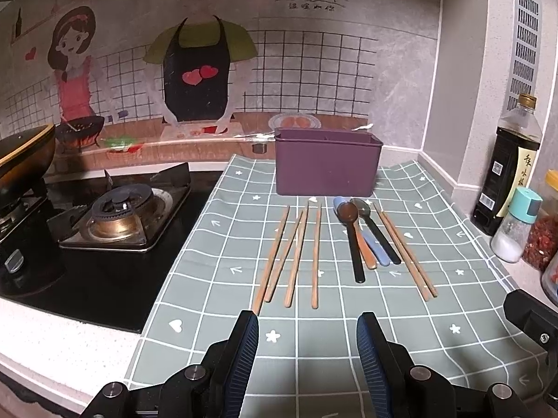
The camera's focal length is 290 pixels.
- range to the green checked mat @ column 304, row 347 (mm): 260
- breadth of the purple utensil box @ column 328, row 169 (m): 0.18
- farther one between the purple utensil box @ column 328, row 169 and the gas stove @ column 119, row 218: purple utensil box
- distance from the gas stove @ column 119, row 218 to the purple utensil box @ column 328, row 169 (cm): 36
